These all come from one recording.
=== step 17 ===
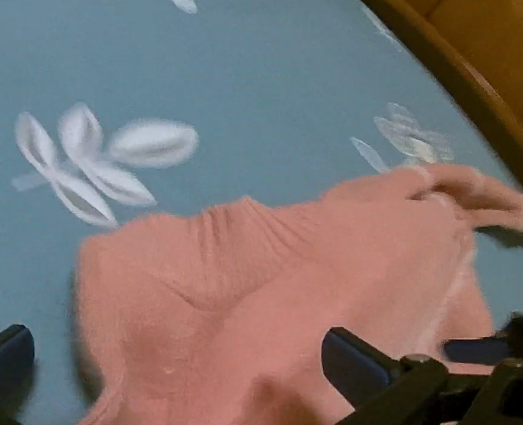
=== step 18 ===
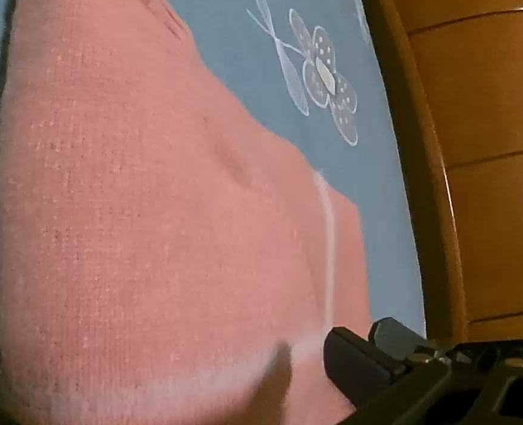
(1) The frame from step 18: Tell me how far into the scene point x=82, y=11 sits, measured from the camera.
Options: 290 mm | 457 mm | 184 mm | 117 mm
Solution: 117 mm
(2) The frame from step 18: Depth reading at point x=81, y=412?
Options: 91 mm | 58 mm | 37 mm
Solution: 91 mm
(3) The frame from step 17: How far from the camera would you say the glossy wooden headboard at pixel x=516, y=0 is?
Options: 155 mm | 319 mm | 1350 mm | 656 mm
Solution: 656 mm
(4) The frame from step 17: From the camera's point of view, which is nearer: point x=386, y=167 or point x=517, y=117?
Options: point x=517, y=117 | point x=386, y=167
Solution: point x=386, y=167
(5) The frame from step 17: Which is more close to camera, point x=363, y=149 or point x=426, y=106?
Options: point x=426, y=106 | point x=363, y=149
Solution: point x=363, y=149
